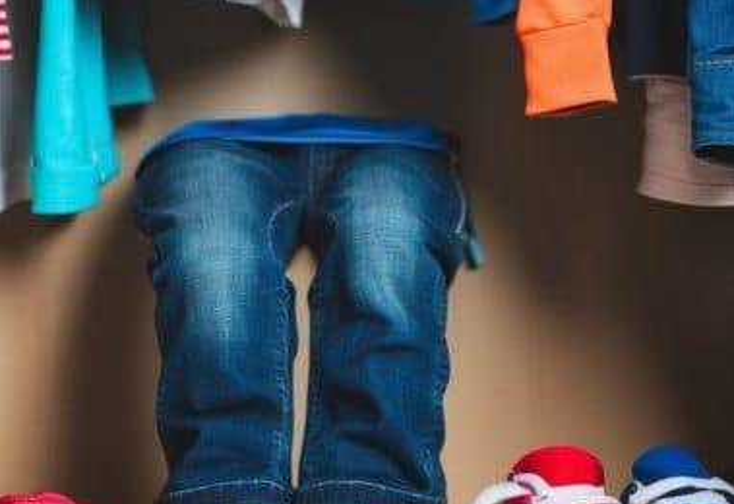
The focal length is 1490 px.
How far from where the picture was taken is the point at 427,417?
123 centimetres

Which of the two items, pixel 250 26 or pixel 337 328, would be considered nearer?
pixel 337 328

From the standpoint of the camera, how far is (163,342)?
1238 mm

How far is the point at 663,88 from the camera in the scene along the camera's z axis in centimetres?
121

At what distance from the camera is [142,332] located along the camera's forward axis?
155 centimetres

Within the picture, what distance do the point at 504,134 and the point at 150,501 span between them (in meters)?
0.52

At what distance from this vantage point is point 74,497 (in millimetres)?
1556

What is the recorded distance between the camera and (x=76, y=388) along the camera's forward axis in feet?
5.09

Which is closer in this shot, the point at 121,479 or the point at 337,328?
the point at 337,328

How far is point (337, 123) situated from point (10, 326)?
0.44 metres

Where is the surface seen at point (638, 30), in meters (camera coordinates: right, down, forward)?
(0.22, -0.18, 1.19)

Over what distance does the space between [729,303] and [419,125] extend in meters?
0.43

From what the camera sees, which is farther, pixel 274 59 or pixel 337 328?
pixel 274 59

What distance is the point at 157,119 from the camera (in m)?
1.53

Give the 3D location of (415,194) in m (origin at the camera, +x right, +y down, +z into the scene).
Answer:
(0.04, -0.05, 1.29)

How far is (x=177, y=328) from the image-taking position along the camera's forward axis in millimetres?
1218

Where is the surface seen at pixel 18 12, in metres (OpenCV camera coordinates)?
(-0.32, -0.22, 1.35)

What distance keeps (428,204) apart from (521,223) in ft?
0.93

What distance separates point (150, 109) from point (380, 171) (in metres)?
0.34

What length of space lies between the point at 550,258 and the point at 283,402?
43 cm

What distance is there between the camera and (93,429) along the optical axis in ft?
5.08
